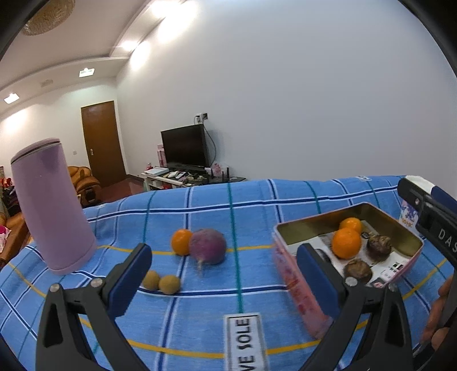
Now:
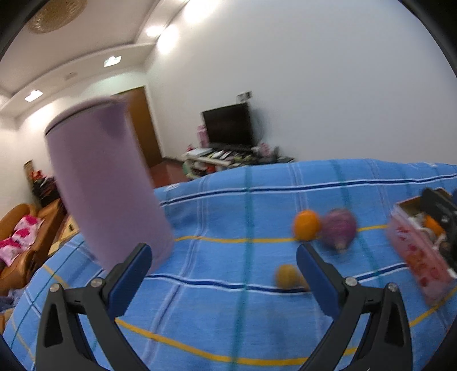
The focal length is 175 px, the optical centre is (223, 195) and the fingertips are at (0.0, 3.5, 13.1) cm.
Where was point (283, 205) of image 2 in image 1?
[172, 224]
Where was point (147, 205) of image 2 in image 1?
[78, 221]
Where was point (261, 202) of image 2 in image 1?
[155, 221]
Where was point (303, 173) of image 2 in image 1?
[197, 196]
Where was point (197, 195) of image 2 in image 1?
[116, 213]
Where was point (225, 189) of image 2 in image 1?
[133, 209]
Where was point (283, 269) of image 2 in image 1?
[149, 274]
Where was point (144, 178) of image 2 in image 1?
[77, 201]
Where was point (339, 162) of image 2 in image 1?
[234, 185]
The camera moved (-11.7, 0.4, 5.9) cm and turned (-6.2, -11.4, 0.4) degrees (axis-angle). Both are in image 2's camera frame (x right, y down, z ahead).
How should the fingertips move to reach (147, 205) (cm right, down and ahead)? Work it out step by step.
Match in image 1: (78, 221)
Lens distortion: too large to triangulate
Depth by eye ≈ 21.0 cm
Right of the camera ≈ -9.8 cm
Down from the camera ≈ 1.3 cm
Offset = (right, down, depth) - fingertips = (-9.8, 1.3, 21.0) - (0.0, 3.5, 13.1) = (-9.8, -2.2, 7.9) cm
Between the fingers? no
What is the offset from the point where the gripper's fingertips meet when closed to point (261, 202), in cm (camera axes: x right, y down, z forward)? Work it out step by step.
Match in image 1: (155, 221)
Lens distortion: too large to triangulate
Depth by eye ≈ 25.7 cm
Right of the camera = (x - centre x) × depth / focal length = (261 - 223) × 25.7 / 175 = 5.6 cm
Down from the camera = (y - centre y) × depth / focal length = (202 - 195) × 25.7 / 175 = 1.0 cm
Offset = (right, down, depth) - fingertips = (5.6, 1.0, 25.7) - (0.0, 3.5, 13.1) = (5.6, -2.5, 12.6) cm
Between the fingers? no
